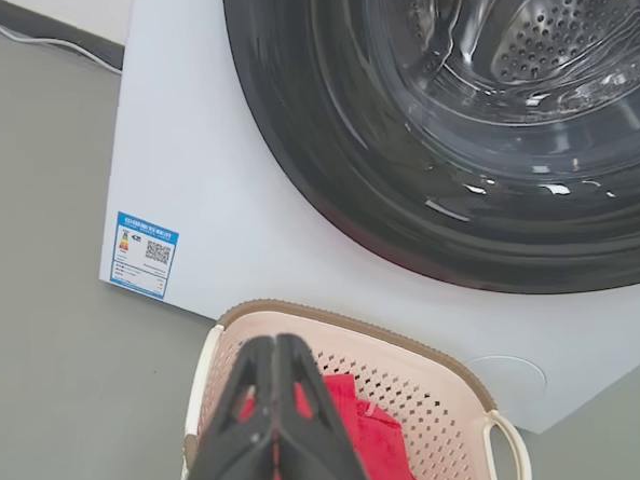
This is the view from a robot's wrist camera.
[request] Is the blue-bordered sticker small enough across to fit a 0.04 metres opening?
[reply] No
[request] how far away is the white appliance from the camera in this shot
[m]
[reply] 0.592 metres
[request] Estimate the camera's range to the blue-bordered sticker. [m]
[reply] 0.621 metres
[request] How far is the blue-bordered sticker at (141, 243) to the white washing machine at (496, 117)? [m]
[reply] 0.397 metres
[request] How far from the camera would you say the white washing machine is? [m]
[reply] 0.462 metres
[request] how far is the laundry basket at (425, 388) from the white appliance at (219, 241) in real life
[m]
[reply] 0.285 metres
